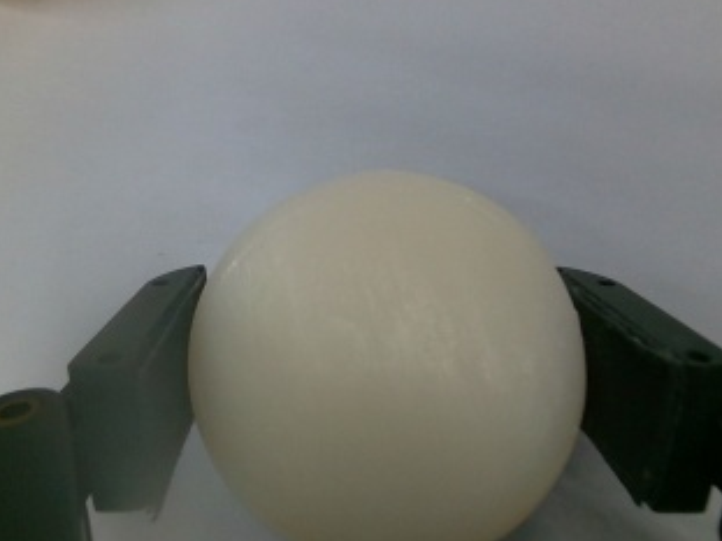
Which is farther away in this picture, pixel <128, 470> or pixel <611, 196>? Answer: Pixel <611, 196>
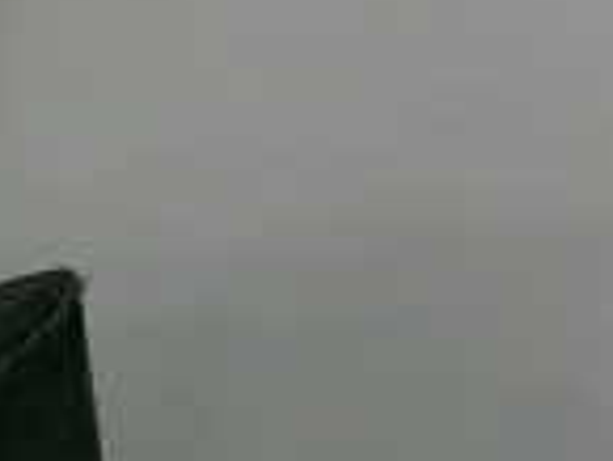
Which is farther away in this picture, pixel <259, 336> or pixel <205, 133>? Answer: Pixel <205, 133>
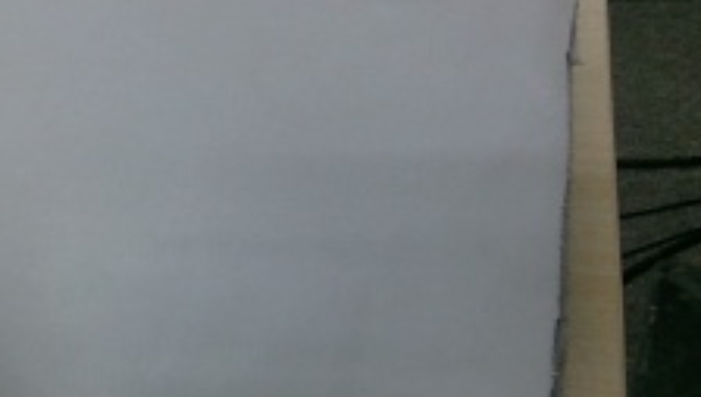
Which is farther away in this picture, pixel <542, 298> or pixel <549, 17>? Answer: Pixel <549, 17>
